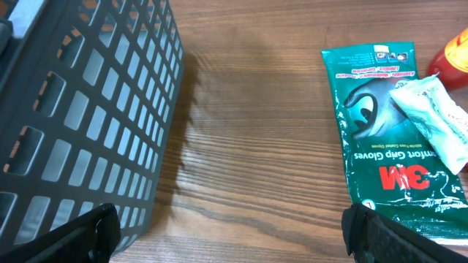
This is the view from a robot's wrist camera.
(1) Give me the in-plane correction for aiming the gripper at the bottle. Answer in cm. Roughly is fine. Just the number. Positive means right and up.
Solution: (29, 2)
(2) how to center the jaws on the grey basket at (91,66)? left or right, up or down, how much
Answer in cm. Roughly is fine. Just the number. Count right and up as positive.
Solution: (-11, 4)
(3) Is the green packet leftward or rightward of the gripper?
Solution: right
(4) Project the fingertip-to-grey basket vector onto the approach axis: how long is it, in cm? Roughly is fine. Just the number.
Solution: 11
